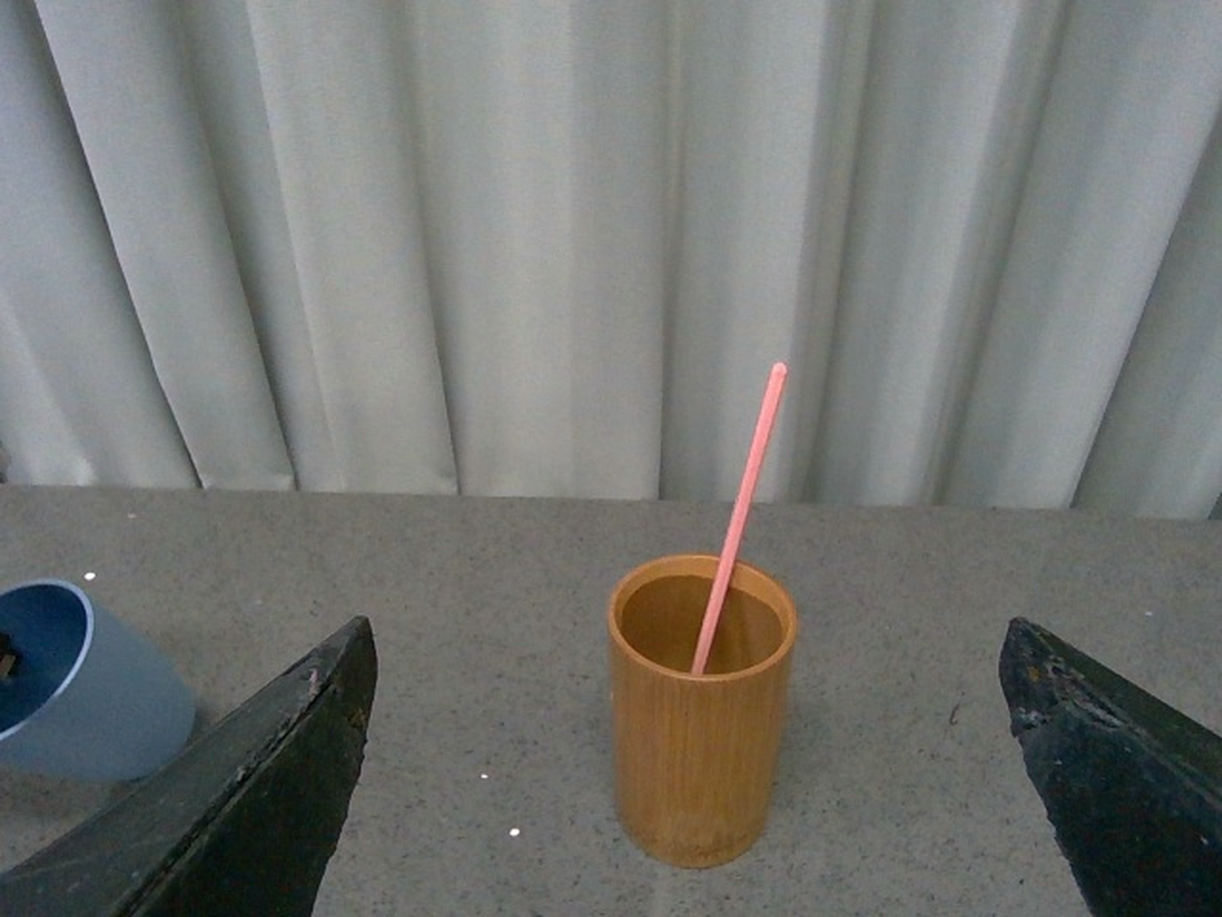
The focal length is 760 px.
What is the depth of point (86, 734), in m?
0.34
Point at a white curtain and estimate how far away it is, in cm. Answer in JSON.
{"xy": [573, 230], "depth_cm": 52.3}
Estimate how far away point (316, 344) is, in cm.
56.8
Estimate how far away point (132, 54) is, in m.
0.47
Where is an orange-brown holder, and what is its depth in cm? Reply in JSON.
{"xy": [699, 736], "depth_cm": 31.8}
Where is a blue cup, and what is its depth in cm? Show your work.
Position in the image: (84, 684)
Opposite edges: (98, 606), (98, 780)
Span in the image = 780 − 606 = 174 px
Actual span ≈ 8.4 cm
Depth = focal length × actual span / span in the image = 760 × 8.4 / 174 = 36.7 cm
